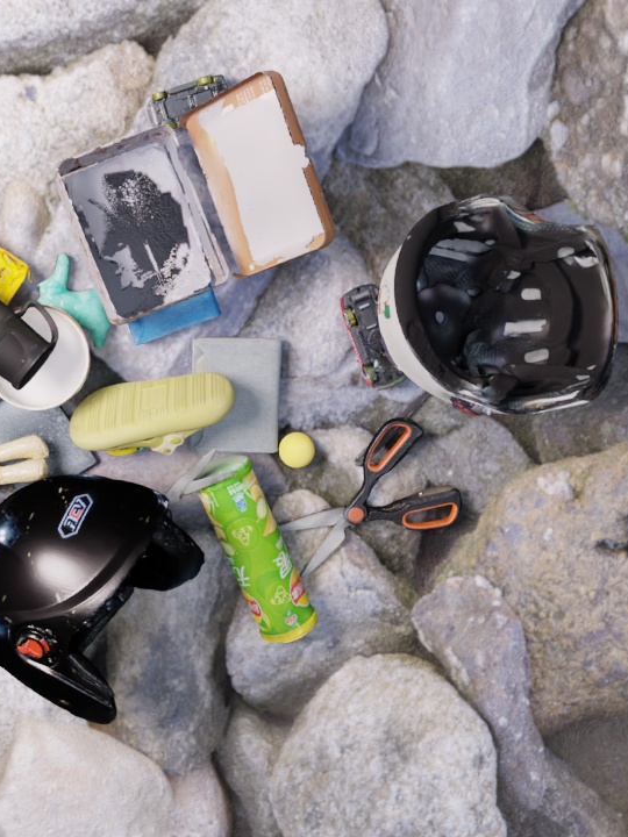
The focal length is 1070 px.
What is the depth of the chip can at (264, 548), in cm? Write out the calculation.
Edge pixels: (216, 460), (294, 641)
Actual size across the line of sight: about 22.6 cm
Apparent size = sqrt((294 - 216)^2 + (641 - 460)^2) = 197 px
Distance = focal length * actual size / apparent size = 1070 * 22.6 / 197 = 122.8 cm
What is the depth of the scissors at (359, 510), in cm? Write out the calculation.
Edge pixels: (300, 572), (461, 498)
Actual size across the line of sight: about 20.7 cm
Apparent size = sqrt((461 - 300)^2 + (572 - 498)^2) = 177 px
Distance = focal length * actual size / apparent size = 1070 * 20.7 / 177 = 125.1 cm
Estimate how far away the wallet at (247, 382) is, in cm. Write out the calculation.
Edge pixels: (236, 338), (236, 453)
Actual size across the line of sight: about 13.0 cm
Apparent size = 453 - 338 = 115 px
Distance = focal length * actual size / apparent size = 1070 * 13.0 / 115 = 121.0 cm
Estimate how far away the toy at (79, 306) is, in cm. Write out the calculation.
Edge pixels: (40, 282), (107, 334)
Actual size across the line of sight: about 9.4 cm
Apparent size = sqrt((107 - 40)^2 + (334 - 282)^2) = 85 px
Distance = focal length * actual size / apparent size = 1070 * 9.4 / 85 = 118.3 cm
